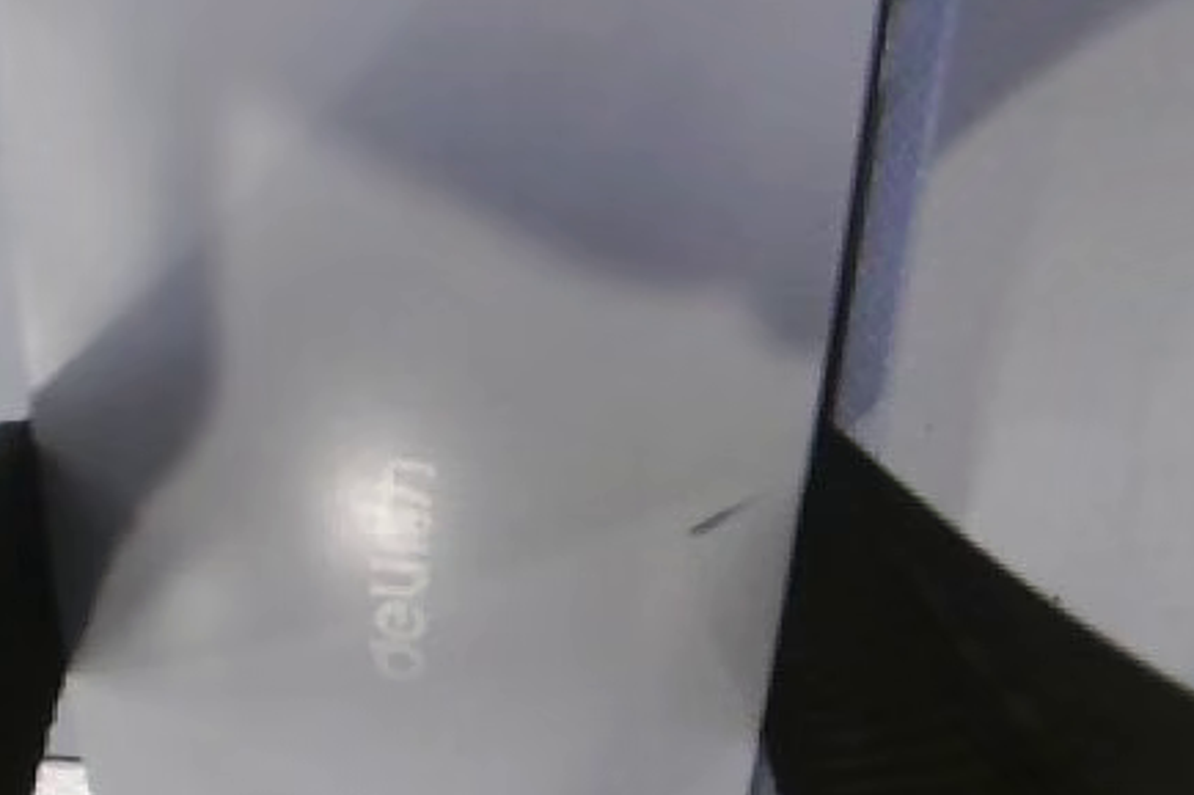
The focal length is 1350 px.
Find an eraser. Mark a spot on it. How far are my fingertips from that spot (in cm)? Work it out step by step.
Where the fingertips would meet: at (403, 502), depth ≈ 12.1 cm
Eraser: at (438, 160), depth ≈ 9.4 cm
Ahead = object depth − fingertip depth = 9.4 − 12.1 = -2.7 cm
Right of the fingertips ≈ 0.3 cm
Down from the fingertips ≈ -3.0 cm
Straight-line distance = √(ahead² + right² + down²) = √((-2.7)² + 0.3² + (-3.0)²) = 4.0 cm
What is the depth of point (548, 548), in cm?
10.6
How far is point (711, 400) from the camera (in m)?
0.10
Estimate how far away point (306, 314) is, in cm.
9.9
